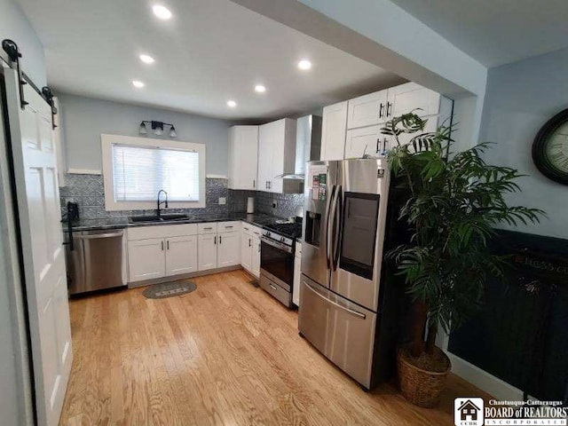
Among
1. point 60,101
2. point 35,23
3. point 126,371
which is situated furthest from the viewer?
point 60,101

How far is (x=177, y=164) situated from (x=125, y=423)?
3317 mm

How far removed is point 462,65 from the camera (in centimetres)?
178

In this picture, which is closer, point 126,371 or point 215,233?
point 126,371

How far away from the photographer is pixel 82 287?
3.13m

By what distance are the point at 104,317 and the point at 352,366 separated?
257 centimetres

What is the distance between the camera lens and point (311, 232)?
2441 mm

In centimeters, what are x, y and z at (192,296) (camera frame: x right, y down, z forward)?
(-117, 107, 330)

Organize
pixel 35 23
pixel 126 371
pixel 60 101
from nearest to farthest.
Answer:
pixel 35 23, pixel 126 371, pixel 60 101

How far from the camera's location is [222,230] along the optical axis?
13.2 ft

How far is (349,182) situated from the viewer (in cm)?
202

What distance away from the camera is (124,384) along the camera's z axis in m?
1.91

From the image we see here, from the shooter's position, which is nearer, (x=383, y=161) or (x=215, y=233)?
(x=383, y=161)

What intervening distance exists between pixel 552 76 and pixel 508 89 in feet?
0.74

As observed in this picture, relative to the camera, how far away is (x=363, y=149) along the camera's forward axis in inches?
98.0

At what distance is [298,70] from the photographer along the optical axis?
2.29 metres

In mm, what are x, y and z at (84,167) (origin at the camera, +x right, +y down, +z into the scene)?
(-2650, -608, 3449)

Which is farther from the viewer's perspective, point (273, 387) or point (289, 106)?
point (289, 106)

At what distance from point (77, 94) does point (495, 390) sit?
17.1 feet

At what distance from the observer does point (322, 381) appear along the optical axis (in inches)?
80.3

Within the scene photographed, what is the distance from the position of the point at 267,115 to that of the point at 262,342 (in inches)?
125

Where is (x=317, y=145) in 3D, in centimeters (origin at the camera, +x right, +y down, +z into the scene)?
(42, -86, 327)

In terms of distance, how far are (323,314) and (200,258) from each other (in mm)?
2283
